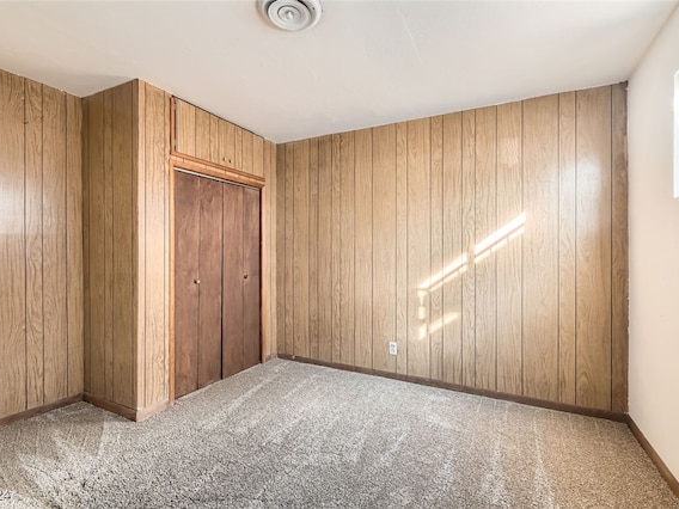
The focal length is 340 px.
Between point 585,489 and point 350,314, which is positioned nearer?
point 585,489

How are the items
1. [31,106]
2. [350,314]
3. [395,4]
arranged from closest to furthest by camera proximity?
1. [395,4]
2. [31,106]
3. [350,314]

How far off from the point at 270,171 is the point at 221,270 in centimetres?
133

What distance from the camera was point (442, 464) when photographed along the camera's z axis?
201 centimetres

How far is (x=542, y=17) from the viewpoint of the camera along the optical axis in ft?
5.97

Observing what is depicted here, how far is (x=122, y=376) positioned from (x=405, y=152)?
10.1 ft

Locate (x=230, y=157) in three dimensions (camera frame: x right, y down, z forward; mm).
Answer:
(-1077, -955, 3284)

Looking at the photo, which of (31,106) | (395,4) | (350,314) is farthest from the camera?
(350,314)

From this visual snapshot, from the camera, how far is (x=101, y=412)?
2512mm

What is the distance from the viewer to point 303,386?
3.13 metres

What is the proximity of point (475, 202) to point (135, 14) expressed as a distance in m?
2.71

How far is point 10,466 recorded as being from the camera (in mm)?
1843

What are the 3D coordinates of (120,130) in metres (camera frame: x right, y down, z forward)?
(-1.68, -0.94, 2.52)

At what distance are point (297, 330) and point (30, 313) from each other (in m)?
2.36

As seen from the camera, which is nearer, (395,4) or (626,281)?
(395,4)

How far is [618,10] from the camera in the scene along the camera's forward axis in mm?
1786

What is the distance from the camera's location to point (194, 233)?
297 centimetres

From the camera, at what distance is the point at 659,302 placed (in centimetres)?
204

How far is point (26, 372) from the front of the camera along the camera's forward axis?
2.40 metres

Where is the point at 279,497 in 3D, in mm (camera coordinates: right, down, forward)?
(-306, 1220, 1691)

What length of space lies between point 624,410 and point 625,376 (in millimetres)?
243

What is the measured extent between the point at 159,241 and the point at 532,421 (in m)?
3.12

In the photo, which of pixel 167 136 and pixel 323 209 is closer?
pixel 167 136
